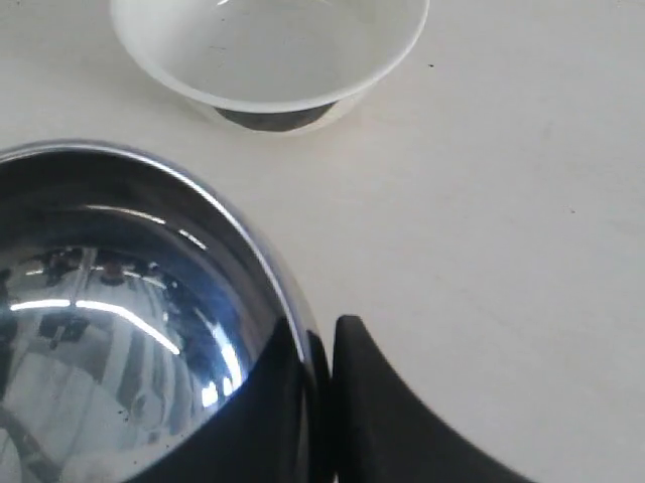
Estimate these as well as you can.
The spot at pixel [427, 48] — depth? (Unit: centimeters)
26 cm.

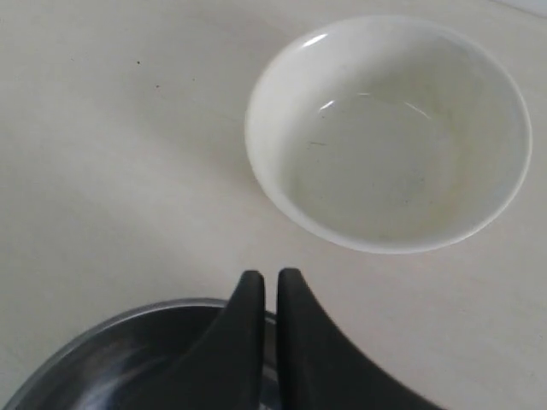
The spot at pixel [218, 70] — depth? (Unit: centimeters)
29 cm.

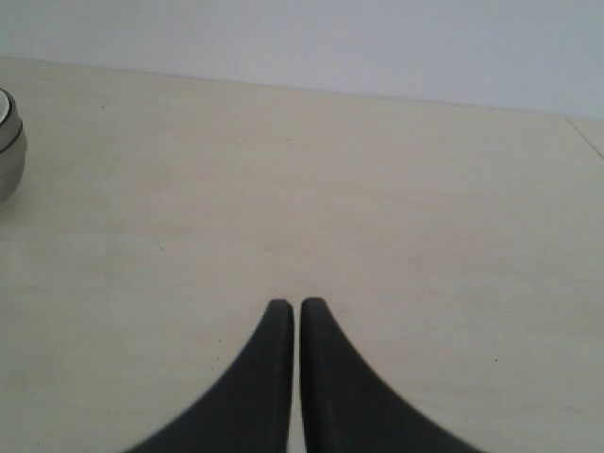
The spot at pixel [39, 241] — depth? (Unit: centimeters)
37 cm.

